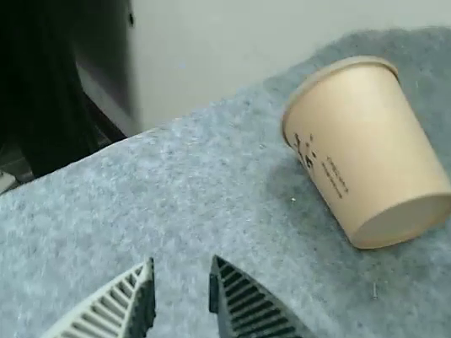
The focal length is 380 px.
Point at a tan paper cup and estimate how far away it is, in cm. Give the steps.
Position in the image: (351, 128)
Endpoints: (323, 69), (406, 239)
Span in the image = √((406 − 323)² + (239 − 69)²) = 189 px
Physical span ≈ 9.3 cm
Depth = focal length × physical span ÷ span in the image = 380 × 9.3 ÷ 189 = 18.7 cm
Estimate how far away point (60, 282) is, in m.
0.201
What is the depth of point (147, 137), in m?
0.267
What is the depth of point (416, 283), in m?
0.186
